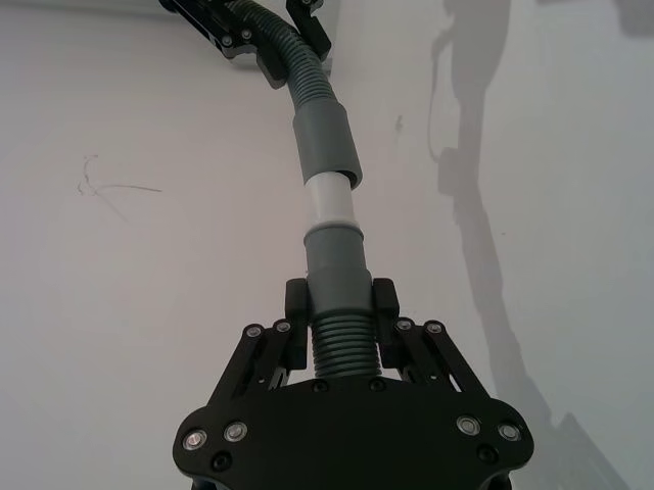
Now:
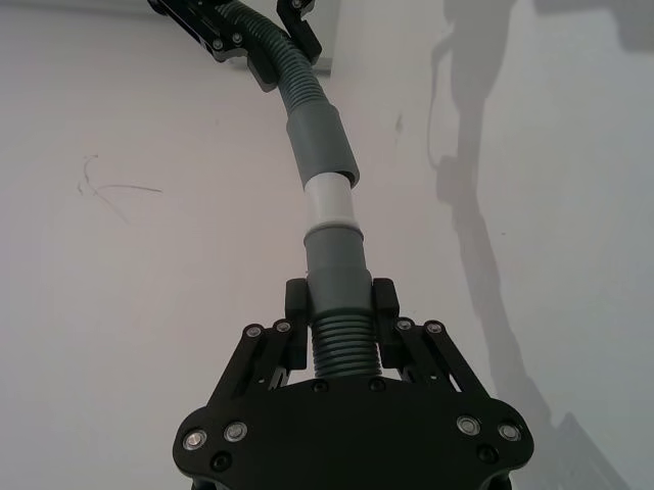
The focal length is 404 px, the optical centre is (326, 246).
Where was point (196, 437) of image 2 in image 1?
on the gripper
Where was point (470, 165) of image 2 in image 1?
[470, 161]
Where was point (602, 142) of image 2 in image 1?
[604, 133]
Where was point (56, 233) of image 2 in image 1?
[57, 232]
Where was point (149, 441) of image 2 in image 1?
[148, 442]
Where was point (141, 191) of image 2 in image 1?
[141, 191]
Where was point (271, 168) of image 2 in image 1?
[272, 168]
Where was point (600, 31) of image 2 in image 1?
[602, 19]
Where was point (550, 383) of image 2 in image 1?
[550, 382]
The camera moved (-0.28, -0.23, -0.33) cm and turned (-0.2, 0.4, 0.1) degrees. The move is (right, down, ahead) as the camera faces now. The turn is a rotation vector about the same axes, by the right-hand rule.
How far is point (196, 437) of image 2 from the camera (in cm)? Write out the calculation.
In image 1: it moves with the camera, so can't triangulate
Depth by eye ≈ 10.0 cm
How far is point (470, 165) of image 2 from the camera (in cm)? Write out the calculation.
In image 1: (470, 161)
Lens distortion: small
With the camera's turn undone = (470, 161) rotated by (0.2, -0.4, -0.1) degrees = (467, 159)
Shift in y = 159 - 165 = -6 px, too small to triangulate
Depth by eye ≈ 20.8 cm
